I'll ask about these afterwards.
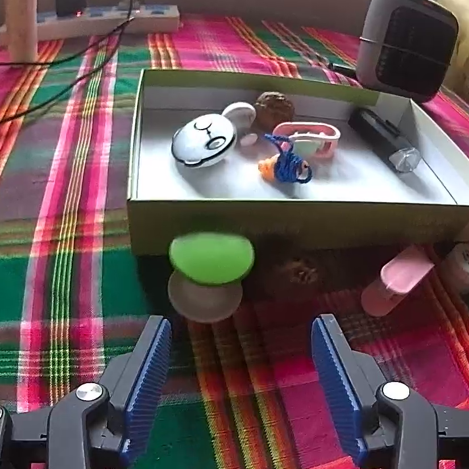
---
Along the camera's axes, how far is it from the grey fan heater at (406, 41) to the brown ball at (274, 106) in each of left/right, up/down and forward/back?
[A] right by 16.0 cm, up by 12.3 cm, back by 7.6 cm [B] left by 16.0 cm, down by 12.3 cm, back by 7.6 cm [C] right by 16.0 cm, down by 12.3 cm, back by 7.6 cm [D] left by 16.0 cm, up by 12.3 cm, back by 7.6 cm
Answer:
B
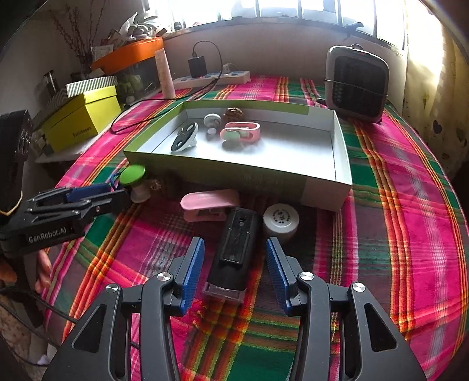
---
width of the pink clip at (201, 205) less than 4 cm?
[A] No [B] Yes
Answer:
B
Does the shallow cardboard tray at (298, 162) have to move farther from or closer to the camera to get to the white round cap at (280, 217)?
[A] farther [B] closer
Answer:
B
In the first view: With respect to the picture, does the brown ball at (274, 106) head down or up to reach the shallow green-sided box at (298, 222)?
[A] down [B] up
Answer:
A
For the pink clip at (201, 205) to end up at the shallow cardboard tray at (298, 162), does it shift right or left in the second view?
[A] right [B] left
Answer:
A
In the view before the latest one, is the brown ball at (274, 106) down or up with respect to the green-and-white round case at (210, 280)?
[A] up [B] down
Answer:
A
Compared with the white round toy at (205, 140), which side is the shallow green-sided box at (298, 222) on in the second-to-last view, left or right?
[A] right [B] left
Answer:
A
